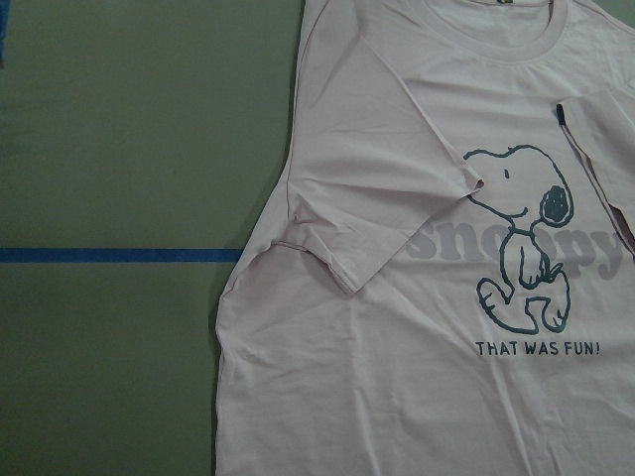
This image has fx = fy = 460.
The camera sees point column 11, row 269 at a depth of 31.0 centimeters.
The Euclidean distance from point column 41, row 454 to point column 334, row 315 measures 20.8 centimeters.
Of the two, point column 41, row 454 and point column 534, row 412, the farther is point column 534, row 412.
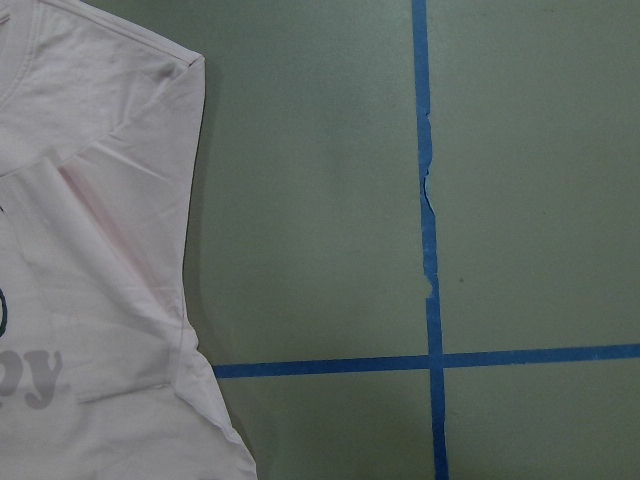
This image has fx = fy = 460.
The camera sees point column 513, row 118 at a depth of 32.6 centimeters.
The Euclidean distance from point column 212, row 463 to point column 513, row 118 measures 32.9 centimeters.
